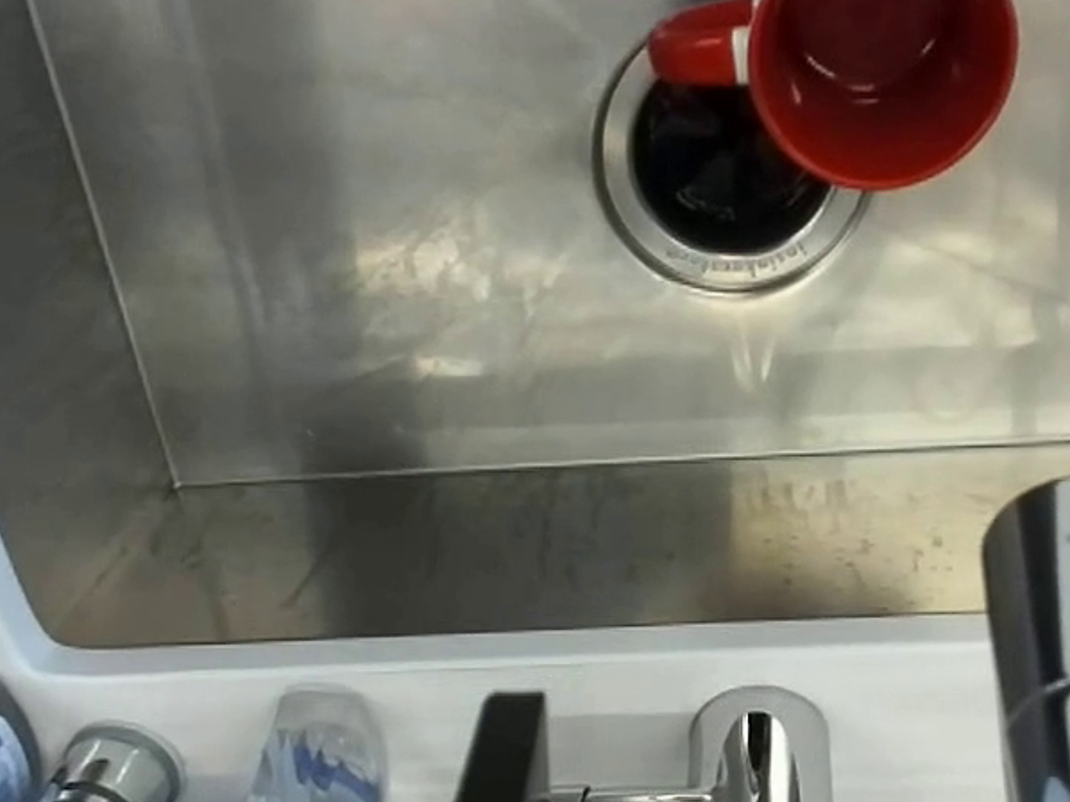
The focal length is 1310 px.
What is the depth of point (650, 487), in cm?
60.9
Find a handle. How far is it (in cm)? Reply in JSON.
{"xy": [695, 45], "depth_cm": 44.5}
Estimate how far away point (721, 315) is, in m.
0.599
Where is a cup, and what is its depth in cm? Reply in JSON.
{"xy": [870, 40], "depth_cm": 51.1}
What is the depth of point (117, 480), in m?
0.587
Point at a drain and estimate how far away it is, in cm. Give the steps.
Pixel: (727, 219)
Endpoints: (604, 99), (806, 273)
Apparent size = √((806 − 604)² + (273 − 99)²) = 267 px
True size ≈ 11.5 cm
Depth = focal length × true size / apparent size = 1310 × 11.5 / 267 = 56.4 cm
